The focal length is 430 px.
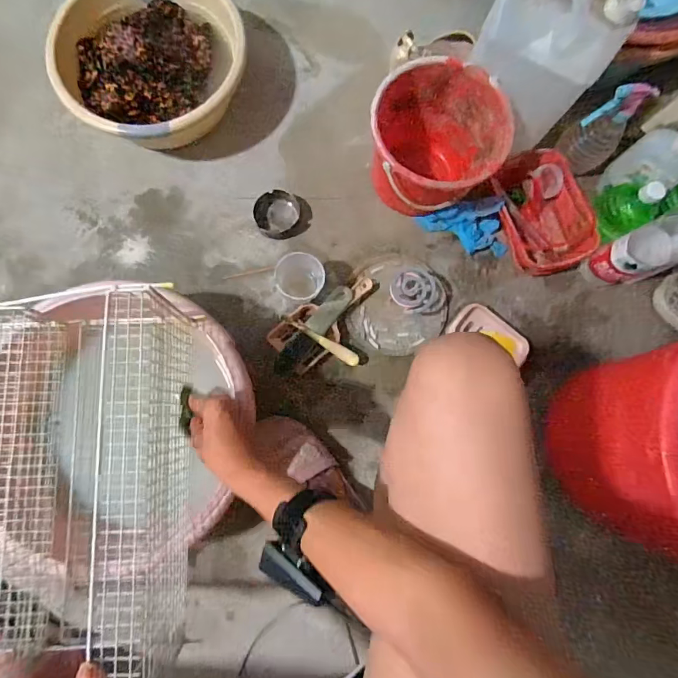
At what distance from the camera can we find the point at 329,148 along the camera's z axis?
0.773 metres

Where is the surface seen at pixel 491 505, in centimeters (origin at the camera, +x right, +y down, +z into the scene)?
(10.4, 11.5, 30.9)

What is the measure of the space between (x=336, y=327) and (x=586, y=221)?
1.512ft

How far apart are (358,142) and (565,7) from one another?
329 millimetres

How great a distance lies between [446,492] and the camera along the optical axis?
0.326 meters

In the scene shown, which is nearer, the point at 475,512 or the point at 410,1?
the point at 475,512

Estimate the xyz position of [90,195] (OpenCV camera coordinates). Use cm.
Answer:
(-43.8, -25.3, 71.5)

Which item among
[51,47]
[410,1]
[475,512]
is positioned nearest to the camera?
[475,512]

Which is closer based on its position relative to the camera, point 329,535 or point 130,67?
point 329,535

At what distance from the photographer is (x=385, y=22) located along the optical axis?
0.843m

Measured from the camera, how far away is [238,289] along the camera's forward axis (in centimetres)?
70.6

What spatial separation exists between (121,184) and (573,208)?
0.787 metres

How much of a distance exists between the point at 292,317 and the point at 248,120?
1.243ft

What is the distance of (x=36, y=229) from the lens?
0.686 m

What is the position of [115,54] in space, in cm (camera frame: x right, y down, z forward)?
(-37.1, -47.1, 67.7)

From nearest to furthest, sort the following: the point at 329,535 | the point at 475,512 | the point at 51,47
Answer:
the point at 475,512 → the point at 329,535 → the point at 51,47

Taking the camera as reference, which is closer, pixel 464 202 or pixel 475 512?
pixel 475 512

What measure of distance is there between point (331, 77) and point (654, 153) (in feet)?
1.814

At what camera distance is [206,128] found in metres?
0.691

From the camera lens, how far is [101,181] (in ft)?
2.365

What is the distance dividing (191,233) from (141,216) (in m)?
0.100

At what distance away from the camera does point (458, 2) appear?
0.806 m

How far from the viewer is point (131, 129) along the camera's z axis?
2.089ft
